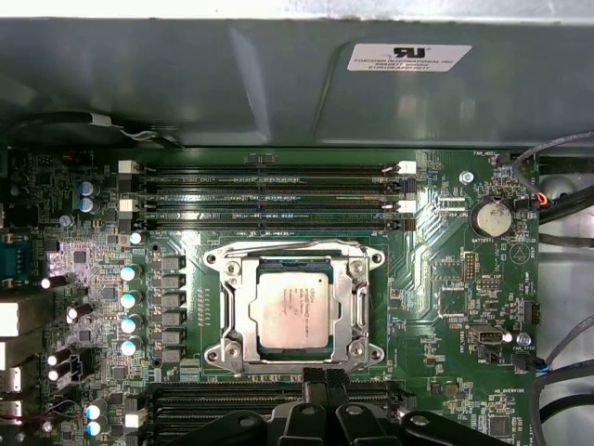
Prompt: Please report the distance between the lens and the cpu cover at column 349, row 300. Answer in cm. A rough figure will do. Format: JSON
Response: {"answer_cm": 20}

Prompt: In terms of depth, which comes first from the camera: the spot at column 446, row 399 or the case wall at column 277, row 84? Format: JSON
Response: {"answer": "case wall at column 277, row 84"}

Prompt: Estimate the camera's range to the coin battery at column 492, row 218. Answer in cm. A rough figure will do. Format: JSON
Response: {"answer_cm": 21}

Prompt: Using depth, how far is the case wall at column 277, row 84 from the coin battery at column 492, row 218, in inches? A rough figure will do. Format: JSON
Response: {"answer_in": 6}

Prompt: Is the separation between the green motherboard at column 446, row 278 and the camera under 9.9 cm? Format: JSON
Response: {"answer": false}

